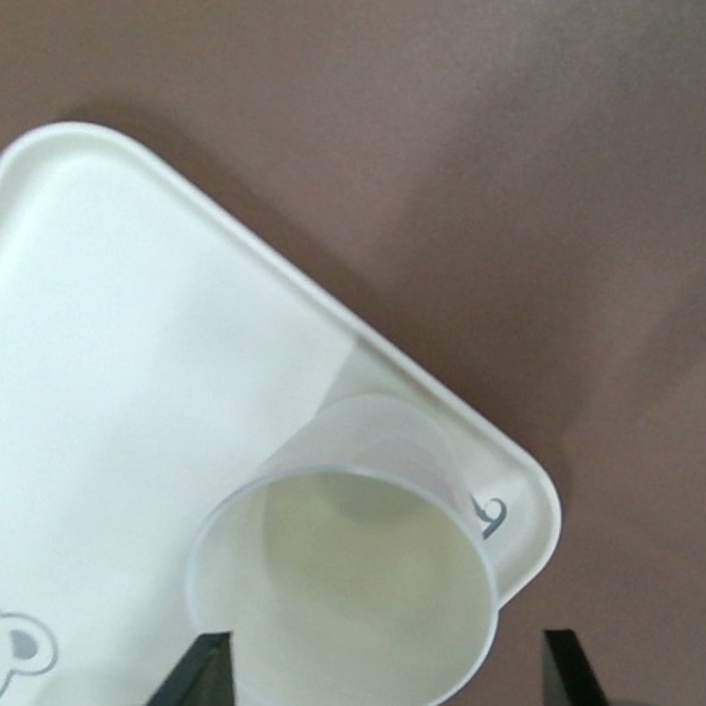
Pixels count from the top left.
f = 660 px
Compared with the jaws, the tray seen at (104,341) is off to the left.
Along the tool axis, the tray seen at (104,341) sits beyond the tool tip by 7.3 cm.
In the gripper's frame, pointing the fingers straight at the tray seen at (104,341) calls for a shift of 10.1 cm to the left and 7.6 cm up.
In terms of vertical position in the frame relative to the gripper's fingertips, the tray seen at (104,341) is further up.
